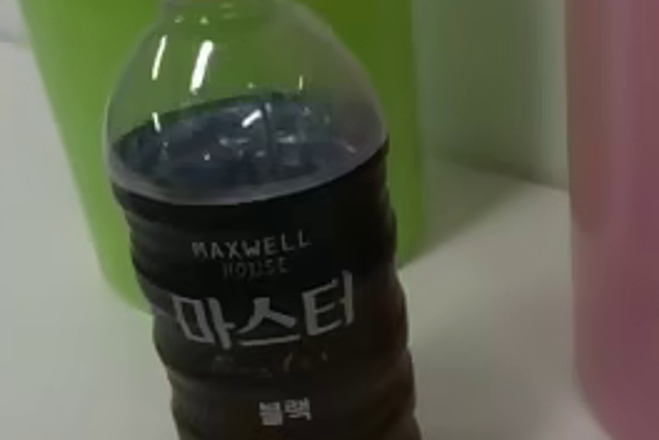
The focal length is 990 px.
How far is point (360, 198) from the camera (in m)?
0.232
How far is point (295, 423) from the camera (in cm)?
25.1
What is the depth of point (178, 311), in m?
0.236
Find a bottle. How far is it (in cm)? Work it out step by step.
Location: (250, 173)
Edges: (131, 227), (389, 198)
Size in pixels = sqrt((389 - 131)^2 + (227 - 198)^2) = 260 px
True size: about 6.2 cm
Depth = focal length * true size / size in pixels = 990 * 6.2 / 260 = 23.6 cm
